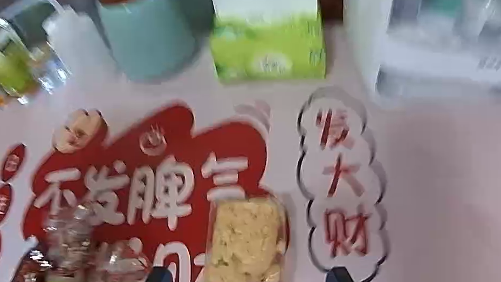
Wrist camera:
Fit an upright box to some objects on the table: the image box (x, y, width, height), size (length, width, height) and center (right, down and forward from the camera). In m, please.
clear plastic snack packet: [44, 204, 50, 75], [0.089, 0.063, 0.031], [-0.190, 0.097, 0.294] m

